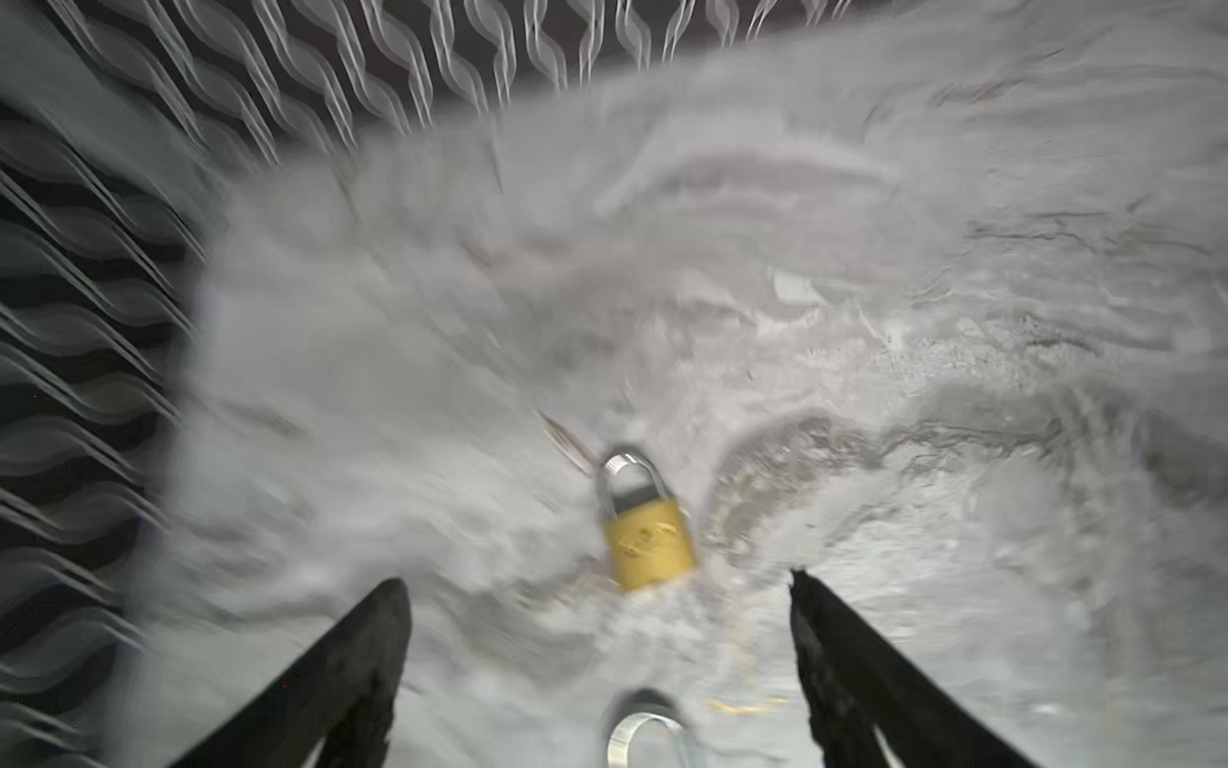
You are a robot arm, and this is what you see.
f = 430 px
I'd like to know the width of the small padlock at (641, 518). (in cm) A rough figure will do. 5 cm
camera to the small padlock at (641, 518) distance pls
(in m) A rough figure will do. 0.26 m
